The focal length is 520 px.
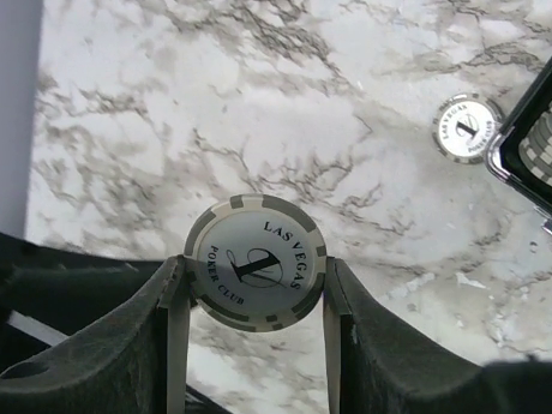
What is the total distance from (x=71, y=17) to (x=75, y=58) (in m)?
0.04

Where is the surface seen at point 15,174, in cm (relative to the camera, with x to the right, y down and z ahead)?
(-30.9, -3.8, 61.8)

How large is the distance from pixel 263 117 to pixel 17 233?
411 millimetres

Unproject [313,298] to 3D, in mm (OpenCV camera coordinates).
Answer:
(11, 26, 148)

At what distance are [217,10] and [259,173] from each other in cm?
13.4

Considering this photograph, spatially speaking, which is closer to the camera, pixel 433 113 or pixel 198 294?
pixel 198 294

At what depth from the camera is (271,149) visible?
15.25 inches

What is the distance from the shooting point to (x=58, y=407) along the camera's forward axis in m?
0.05

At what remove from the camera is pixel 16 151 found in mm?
610

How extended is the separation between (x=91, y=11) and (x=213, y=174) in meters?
0.22

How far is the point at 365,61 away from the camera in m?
0.34

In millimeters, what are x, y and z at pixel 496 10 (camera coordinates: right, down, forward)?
(123, -110, 288)

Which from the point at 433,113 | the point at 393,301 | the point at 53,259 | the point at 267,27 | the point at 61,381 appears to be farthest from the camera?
the point at 267,27

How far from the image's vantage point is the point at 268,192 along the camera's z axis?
39.2 centimetres

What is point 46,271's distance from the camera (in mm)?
200

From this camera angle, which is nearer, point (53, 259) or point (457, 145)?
point (53, 259)

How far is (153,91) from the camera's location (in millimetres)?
458

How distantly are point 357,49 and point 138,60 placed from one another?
0.716 feet

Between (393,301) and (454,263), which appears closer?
(454,263)

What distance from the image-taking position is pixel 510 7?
284mm

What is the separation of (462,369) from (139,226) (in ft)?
1.43

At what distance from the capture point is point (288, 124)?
37.7 centimetres

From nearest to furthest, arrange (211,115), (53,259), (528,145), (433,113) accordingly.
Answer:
(53,259), (528,145), (433,113), (211,115)
